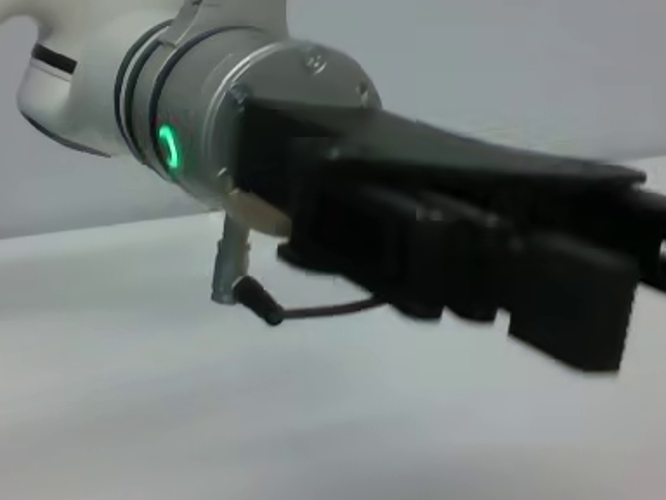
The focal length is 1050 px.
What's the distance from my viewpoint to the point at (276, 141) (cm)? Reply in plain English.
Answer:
Depth: 29.7 centimeters.
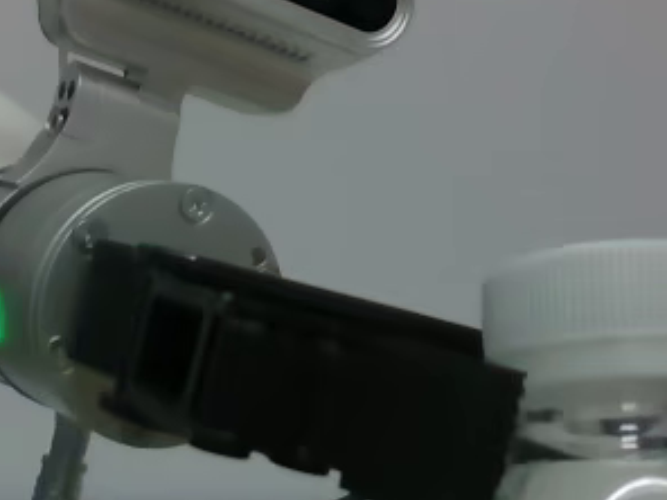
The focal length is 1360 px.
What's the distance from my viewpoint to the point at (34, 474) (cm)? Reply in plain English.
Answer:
Depth: 75.4 centimeters.
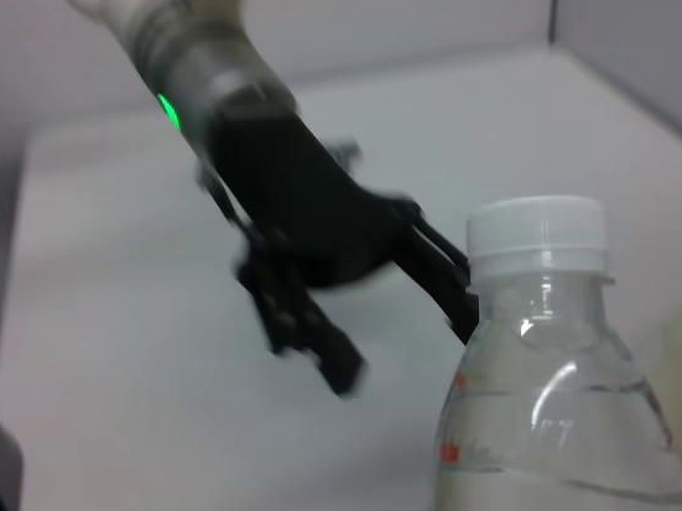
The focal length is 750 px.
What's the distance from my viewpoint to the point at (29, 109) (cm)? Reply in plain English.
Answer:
Depth: 77.3 centimeters.
